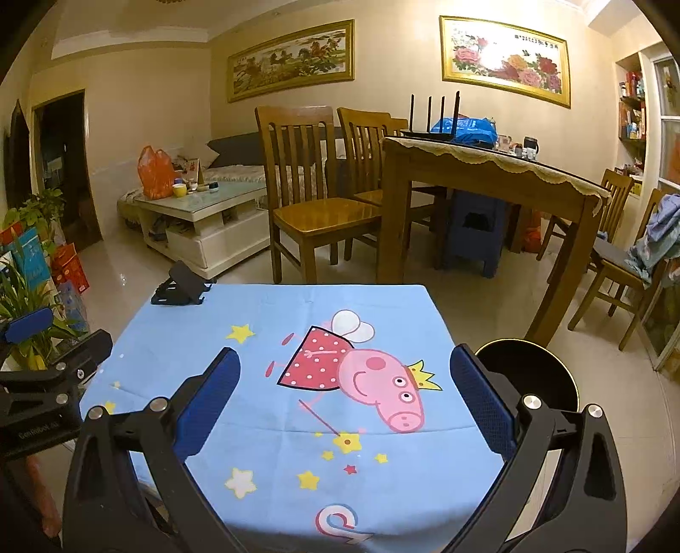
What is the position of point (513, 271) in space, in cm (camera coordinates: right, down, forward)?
(119.3, -2.0, 157.2)

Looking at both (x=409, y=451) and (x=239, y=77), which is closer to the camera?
(x=409, y=451)

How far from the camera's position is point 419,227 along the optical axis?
2.159m

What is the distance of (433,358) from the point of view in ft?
1.238

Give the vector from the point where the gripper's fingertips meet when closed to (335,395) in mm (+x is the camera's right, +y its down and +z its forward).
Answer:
(-13, 124, 190)

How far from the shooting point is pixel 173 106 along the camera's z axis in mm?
2405

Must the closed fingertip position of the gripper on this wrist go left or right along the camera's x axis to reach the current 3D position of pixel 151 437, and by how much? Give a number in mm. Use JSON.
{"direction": "left", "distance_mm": 55}

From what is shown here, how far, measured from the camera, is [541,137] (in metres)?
1.512

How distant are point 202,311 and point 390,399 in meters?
0.390

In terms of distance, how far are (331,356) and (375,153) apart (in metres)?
1.387

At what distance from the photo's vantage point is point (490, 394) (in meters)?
0.071

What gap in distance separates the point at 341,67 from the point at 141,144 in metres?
2.566

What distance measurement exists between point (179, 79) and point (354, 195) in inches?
129.83

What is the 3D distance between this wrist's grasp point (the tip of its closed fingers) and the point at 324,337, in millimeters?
293

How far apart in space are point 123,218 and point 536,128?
173.60 inches

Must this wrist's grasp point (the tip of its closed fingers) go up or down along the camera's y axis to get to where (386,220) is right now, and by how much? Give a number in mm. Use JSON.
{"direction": "up", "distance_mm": 236}

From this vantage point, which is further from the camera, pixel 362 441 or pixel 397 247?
pixel 397 247

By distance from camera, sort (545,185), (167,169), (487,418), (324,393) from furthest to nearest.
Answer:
(167,169) > (545,185) > (324,393) > (487,418)

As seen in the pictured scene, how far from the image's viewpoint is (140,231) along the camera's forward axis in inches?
85.53

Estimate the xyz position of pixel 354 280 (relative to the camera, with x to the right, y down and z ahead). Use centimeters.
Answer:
(5.5, 3.3, 143.3)

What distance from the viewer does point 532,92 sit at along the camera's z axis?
1.339 metres

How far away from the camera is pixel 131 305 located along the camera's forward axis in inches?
47.95

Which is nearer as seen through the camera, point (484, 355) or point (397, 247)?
point (484, 355)

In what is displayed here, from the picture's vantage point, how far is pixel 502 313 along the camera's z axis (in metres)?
1.186

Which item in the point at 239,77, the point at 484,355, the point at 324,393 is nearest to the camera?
the point at 324,393

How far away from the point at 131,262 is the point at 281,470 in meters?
2.312

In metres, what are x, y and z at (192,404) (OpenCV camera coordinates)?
(-0.050, 0.043, 0.068)
